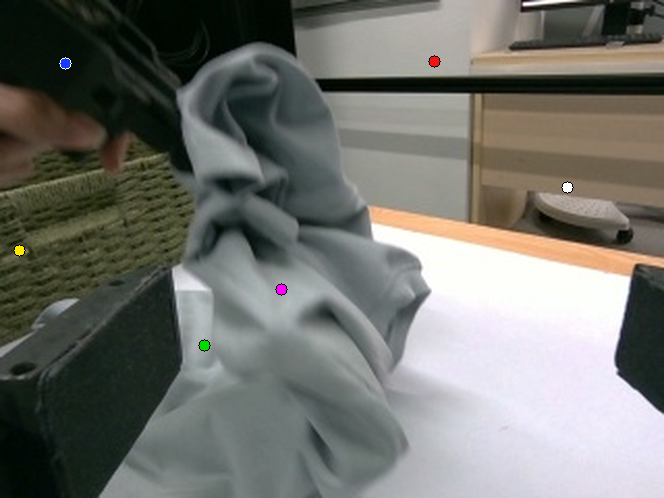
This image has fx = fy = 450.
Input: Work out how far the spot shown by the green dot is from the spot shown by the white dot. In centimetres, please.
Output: 133
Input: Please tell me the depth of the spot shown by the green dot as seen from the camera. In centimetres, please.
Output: 33
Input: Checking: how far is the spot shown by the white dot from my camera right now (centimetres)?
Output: 135
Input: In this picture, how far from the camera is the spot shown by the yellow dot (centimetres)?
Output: 38
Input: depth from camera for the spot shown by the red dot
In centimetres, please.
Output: 142
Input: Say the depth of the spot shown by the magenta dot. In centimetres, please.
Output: 21
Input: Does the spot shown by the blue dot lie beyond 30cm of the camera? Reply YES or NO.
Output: NO
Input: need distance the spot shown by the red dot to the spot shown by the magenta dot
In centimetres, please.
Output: 140
